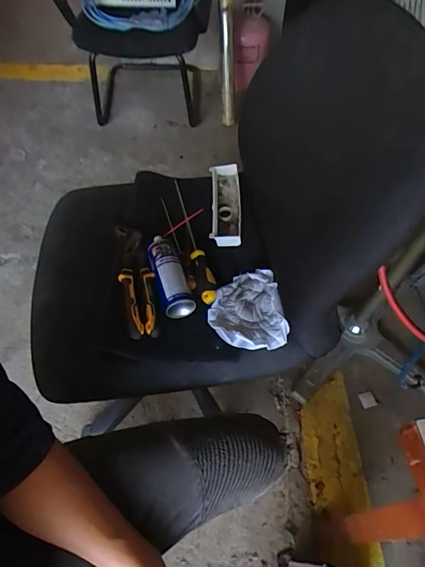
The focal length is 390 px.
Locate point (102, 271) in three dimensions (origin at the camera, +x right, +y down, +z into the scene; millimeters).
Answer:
(-201, -23, 717)

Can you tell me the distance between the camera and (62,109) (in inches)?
76.55

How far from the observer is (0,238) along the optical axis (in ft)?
4.732

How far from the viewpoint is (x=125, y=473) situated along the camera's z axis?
0.529 m

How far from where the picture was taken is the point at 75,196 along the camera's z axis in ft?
2.850

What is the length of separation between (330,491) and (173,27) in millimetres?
1636

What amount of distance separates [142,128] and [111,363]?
141.2 centimetres

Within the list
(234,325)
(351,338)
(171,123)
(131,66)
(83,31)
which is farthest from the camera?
(131,66)

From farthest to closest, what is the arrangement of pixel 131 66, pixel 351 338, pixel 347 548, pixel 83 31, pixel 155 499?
pixel 131 66, pixel 83 31, pixel 351 338, pixel 347 548, pixel 155 499

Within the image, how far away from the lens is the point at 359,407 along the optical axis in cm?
114.3

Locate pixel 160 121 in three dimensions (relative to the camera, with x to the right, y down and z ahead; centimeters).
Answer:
(-23.7, -73.6, 178.9)

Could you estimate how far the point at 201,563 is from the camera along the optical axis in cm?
92.7

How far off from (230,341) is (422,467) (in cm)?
33.4

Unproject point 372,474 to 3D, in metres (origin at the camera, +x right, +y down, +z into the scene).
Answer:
(0.434, 0.516, 1.065)

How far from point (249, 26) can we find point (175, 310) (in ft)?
5.089

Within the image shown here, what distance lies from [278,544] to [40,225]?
1.285m

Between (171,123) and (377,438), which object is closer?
(377,438)

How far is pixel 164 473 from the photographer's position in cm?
53.6

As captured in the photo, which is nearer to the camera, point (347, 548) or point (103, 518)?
point (103, 518)

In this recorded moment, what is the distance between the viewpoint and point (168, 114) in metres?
1.786

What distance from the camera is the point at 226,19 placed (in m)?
1.519

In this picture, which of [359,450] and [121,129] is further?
[121,129]

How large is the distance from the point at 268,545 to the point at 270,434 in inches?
19.68
